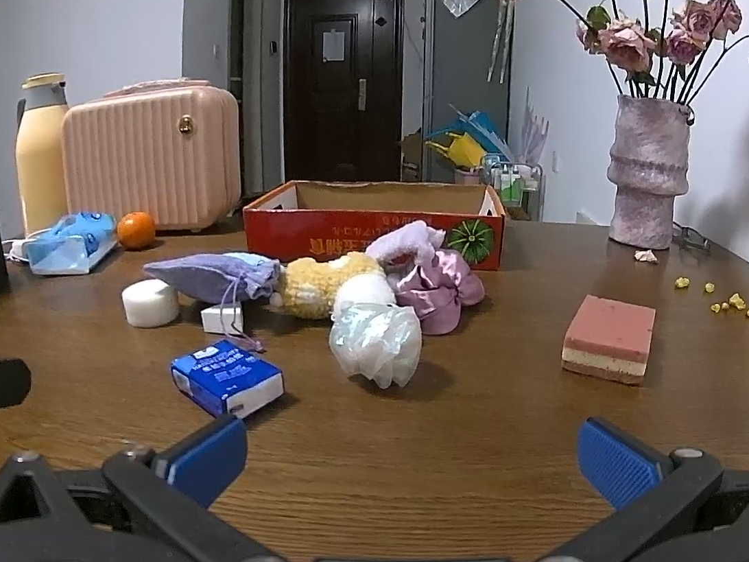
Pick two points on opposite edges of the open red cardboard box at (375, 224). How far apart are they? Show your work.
True size ~ 32.8 cm
Edges: (243, 220), (507, 228)
Apparent size = sqrt((507 - 243)**2 + (228 - 220)**2) = 264 px
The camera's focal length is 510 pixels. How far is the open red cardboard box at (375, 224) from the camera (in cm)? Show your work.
Depth = focal length * true size / apparent size = 510 * 32.8 / 264 = 63.4 cm
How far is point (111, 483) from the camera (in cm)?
7.3
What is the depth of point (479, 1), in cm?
282.3
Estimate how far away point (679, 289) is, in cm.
58.7
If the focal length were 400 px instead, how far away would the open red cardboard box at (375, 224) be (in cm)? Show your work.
Depth = focal length * true size / apparent size = 400 * 32.8 / 264 = 49.7 cm
